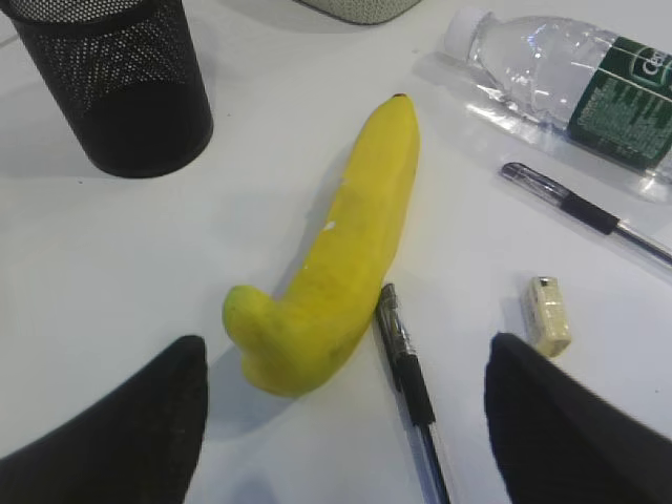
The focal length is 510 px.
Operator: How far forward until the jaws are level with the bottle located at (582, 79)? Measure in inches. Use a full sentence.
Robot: To be level with the bottle located at (582, 79), the gripper must still advance 8.2 in.
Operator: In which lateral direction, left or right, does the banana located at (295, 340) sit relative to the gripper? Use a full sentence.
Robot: In this image, the banana located at (295, 340) sits on the gripper's left.
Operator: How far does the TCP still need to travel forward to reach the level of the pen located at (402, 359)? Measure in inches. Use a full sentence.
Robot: For the fingertips to be even with the pen located at (402, 359), the arm must advance 3.9 in.
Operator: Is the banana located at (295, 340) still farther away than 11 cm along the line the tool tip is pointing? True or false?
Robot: false
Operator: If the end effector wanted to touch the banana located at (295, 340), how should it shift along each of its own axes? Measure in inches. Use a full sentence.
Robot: The hand-frame displacement from the fingertips to the banana located at (295, 340) is 0.6 in to the left, 0.9 in down and 1.9 in forward.
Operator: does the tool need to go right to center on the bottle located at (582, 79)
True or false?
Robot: true
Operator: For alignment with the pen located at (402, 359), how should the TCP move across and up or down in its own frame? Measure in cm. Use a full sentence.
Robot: The alignment correction needed for the pen located at (402, 359) in the gripper's frame is 2.7 cm to the right and 6.5 cm down.
